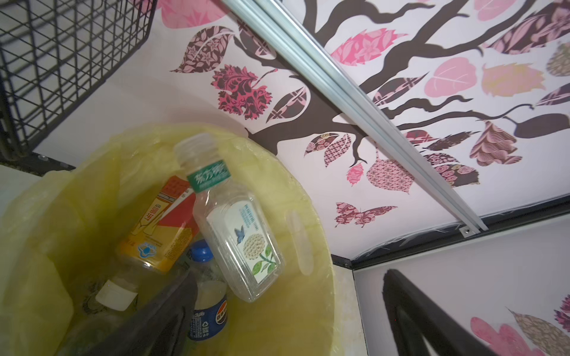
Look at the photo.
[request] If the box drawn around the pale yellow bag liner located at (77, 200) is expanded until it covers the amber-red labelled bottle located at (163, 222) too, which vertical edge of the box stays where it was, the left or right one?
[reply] left
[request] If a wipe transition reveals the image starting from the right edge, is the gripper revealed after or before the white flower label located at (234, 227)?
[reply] before
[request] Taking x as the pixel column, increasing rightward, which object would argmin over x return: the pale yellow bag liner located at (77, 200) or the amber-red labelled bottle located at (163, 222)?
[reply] the pale yellow bag liner
